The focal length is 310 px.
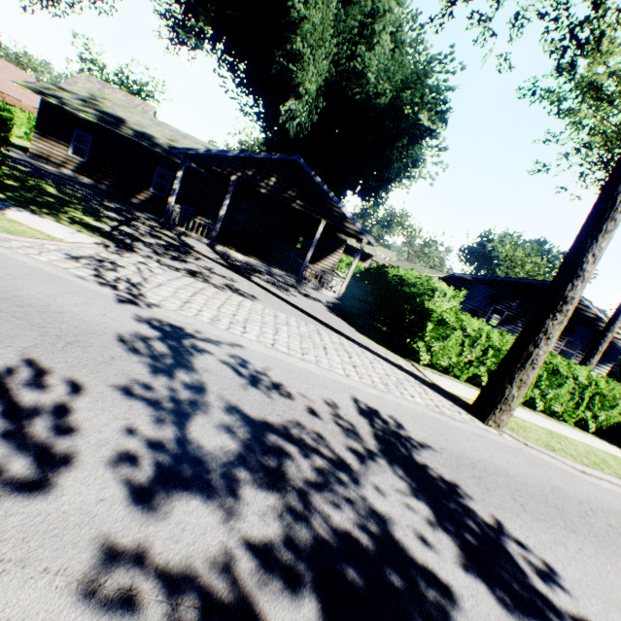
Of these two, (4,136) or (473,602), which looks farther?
(4,136)

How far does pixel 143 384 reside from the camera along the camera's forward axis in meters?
3.81

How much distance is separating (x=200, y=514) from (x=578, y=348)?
87.7ft

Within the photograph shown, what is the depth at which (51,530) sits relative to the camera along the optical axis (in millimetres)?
2063

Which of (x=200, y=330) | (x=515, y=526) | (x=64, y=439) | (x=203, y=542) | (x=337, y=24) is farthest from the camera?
(x=337, y=24)

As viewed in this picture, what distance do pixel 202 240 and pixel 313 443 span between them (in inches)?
565

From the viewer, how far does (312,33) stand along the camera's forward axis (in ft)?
70.0

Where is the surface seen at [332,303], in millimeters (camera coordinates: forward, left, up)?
(15674, -1130, 333)

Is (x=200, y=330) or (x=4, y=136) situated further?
(x=4, y=136)

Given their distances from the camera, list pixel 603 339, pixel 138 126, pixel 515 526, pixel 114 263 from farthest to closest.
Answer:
pixel 138 126 > pixel 603 339 > pixel 114 263 > pixel 515 526

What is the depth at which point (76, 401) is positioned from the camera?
313cm

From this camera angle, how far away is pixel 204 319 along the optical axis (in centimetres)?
653

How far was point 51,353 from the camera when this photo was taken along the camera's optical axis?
3636 mm

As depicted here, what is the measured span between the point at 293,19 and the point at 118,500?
27.0 meters

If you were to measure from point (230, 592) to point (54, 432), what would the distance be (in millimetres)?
1983

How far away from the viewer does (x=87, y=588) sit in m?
1.87

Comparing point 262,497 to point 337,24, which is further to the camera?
point 337,24

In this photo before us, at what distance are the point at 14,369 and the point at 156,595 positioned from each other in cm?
266

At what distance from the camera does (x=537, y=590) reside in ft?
11.1

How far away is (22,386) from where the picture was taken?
303 centimetres

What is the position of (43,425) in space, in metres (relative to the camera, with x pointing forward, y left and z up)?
(2.74, 2.36, -1.01)

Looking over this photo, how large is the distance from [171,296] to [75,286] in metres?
1.77

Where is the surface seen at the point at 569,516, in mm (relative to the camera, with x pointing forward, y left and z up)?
(5244, -4362, -3479)
